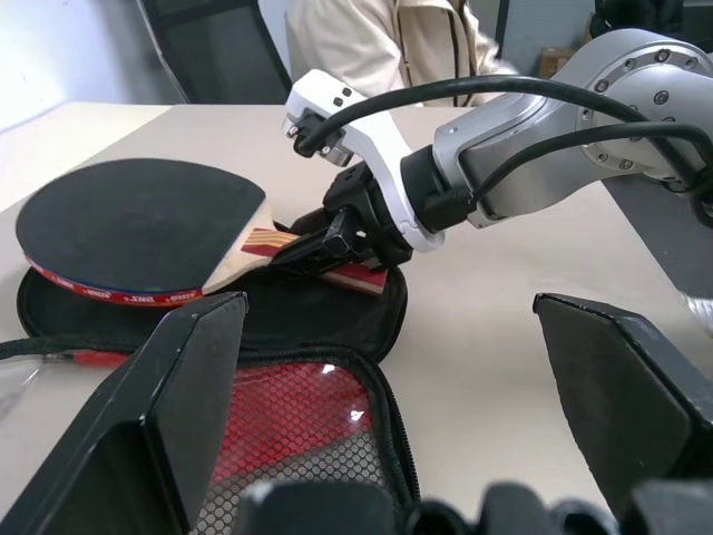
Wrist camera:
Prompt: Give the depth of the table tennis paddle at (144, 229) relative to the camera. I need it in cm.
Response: Roughly 30.3 centimetres

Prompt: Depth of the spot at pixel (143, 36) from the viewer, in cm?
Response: Roughly 92.8 centimetres

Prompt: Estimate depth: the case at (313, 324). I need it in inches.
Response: Roughly 11.4 inches

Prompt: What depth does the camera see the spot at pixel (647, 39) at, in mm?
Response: Roughly 185 millimetres

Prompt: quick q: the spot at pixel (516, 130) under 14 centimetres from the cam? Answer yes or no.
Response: No

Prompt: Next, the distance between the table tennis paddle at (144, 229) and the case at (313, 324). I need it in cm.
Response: Roughly 13.6 centimetres

